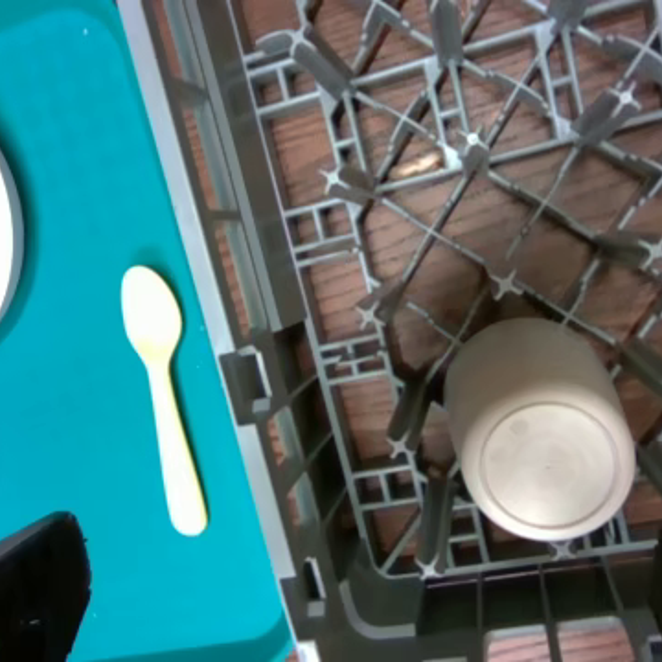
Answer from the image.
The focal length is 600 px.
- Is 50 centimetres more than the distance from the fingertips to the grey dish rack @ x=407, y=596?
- Yes
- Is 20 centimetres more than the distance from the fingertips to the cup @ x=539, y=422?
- Yes
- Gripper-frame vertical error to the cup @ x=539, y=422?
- 3.7 centimetres down
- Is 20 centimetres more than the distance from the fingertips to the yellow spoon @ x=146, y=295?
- No
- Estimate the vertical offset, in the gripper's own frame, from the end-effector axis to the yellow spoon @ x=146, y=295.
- 4.8 centimetres down
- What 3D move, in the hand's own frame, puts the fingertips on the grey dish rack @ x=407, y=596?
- 2.0 centimetres right, 18.3 centimetres down, 15.1 centimetres forward
